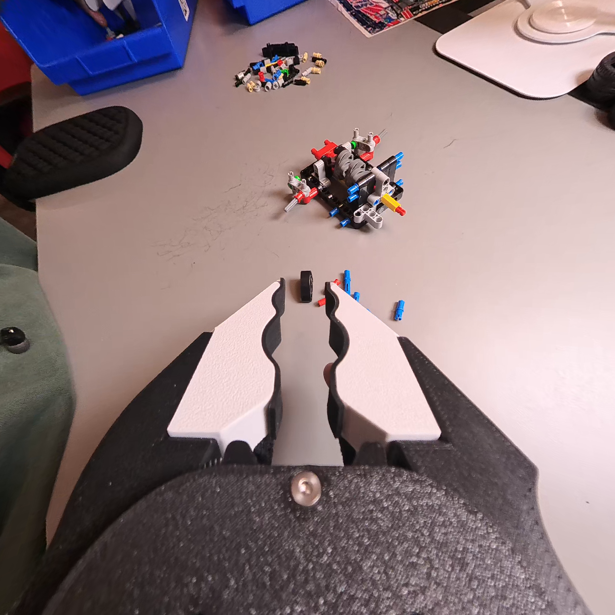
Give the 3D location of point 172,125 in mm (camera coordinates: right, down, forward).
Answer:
(-182, -245, 348)

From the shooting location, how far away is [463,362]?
175 mm

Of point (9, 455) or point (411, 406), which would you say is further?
point (9, 455)

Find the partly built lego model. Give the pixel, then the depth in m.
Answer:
(349,179), 0.224 m

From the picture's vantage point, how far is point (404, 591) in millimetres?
38

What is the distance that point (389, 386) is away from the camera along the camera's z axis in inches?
2.95

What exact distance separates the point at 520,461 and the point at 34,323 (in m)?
0.383

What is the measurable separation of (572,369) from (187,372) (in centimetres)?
22.2

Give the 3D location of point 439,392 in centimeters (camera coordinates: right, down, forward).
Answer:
(3.8, 2.4, 7.3)

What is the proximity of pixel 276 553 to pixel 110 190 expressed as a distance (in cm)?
40.5

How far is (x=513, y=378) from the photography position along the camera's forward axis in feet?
0.547

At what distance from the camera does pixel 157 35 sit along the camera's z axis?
0.355 meters

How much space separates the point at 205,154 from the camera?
1.023 feet

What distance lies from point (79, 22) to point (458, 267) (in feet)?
2.411

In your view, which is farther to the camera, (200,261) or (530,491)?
(200,261)

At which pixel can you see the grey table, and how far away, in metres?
(499, 266), 0.198 metres

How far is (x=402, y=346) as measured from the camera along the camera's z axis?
0.089 metres

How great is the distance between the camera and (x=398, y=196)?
0.767ft

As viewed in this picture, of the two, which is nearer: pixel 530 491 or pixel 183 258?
pixel 530 491
